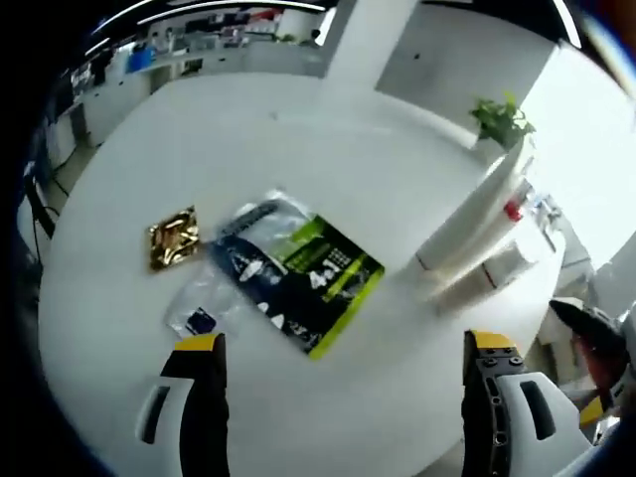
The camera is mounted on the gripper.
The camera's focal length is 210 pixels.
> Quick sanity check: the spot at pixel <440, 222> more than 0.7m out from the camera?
No
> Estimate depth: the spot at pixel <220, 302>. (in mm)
150mm
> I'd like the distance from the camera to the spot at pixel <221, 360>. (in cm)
8.0cm
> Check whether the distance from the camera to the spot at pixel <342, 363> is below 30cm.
Yes
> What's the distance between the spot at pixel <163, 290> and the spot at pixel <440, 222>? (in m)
0.371m
